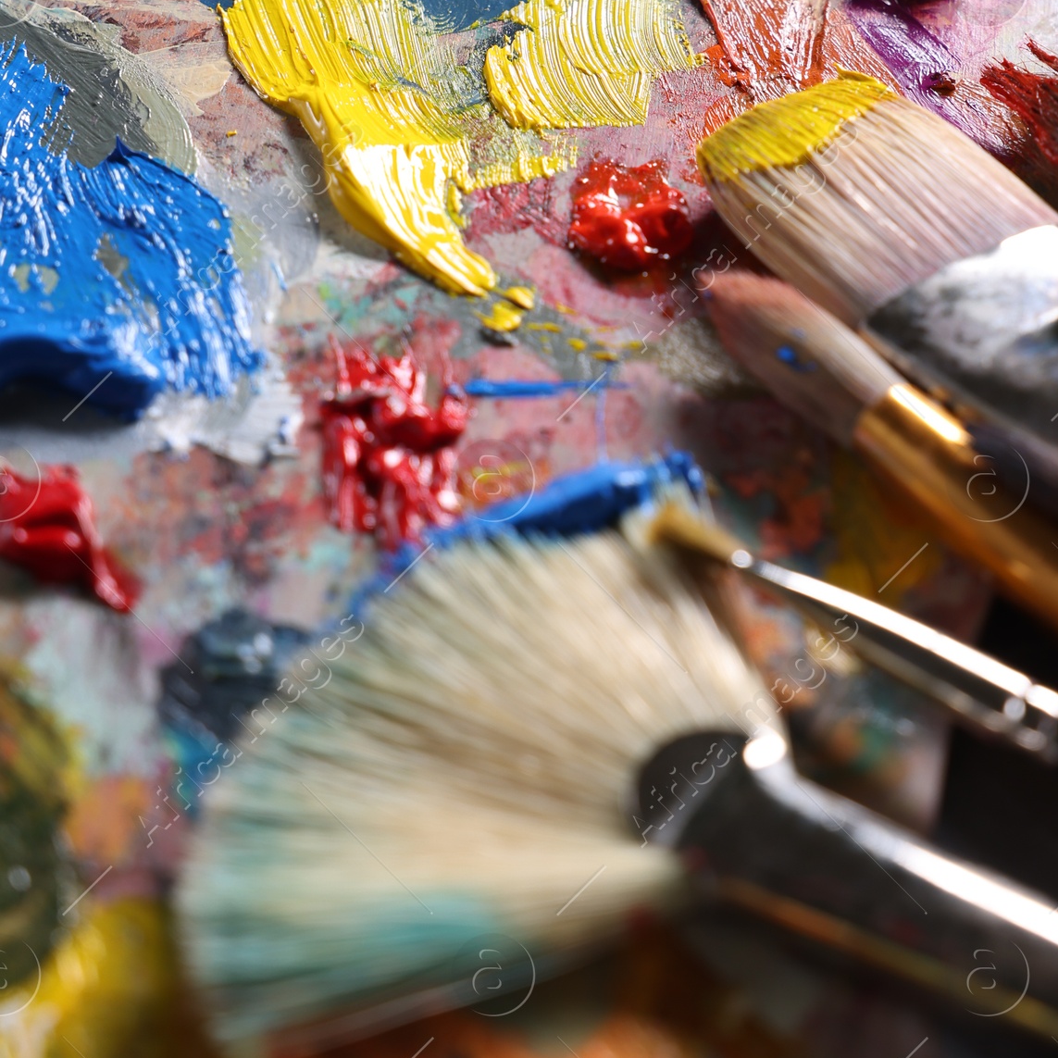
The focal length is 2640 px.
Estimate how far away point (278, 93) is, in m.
0.25
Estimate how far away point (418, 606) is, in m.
0.21
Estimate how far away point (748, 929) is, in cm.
20.6
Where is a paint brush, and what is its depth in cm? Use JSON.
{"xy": [1004, 315], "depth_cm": 22.5}
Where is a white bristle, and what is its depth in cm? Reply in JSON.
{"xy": [455, 783], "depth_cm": 20.4}
